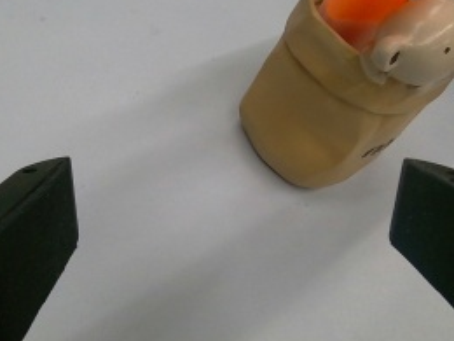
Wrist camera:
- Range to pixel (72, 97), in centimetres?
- 19.0 centimetres
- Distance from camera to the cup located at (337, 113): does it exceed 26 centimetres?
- no
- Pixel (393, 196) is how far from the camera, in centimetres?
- 20.7 centimetres
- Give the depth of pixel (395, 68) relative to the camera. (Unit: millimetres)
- 121 millimetres
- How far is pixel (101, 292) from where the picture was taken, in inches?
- 5.8 inches
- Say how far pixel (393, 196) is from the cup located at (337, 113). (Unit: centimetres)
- 8.1 centimetres
